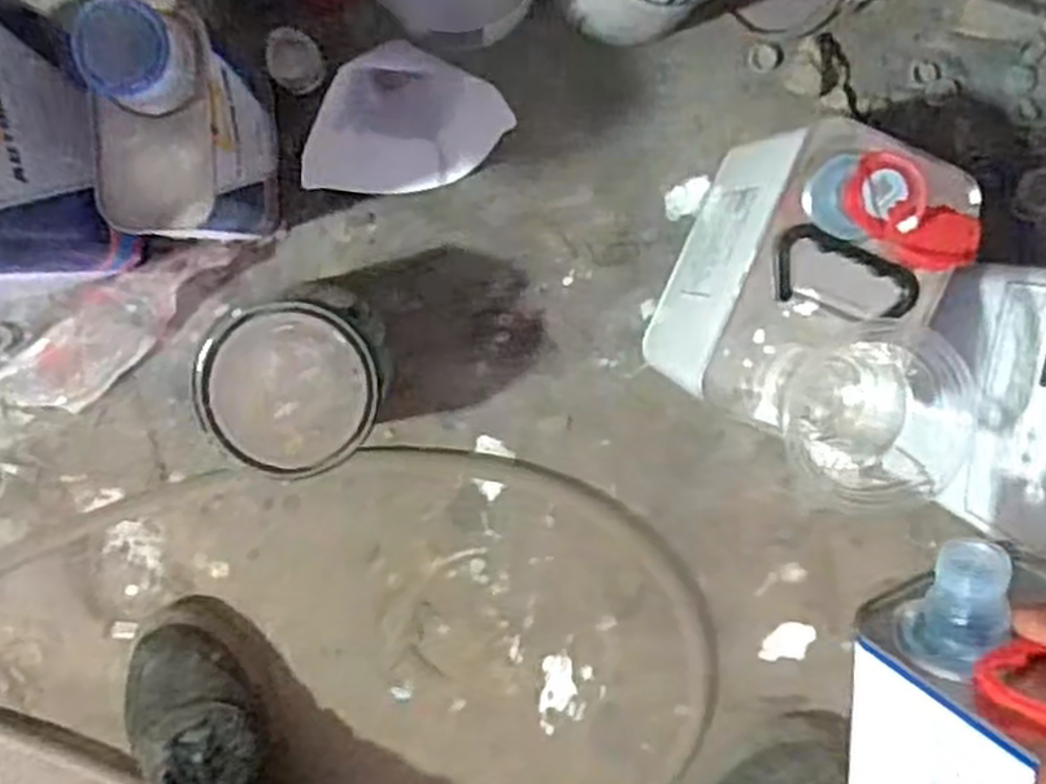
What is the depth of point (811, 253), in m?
0.53
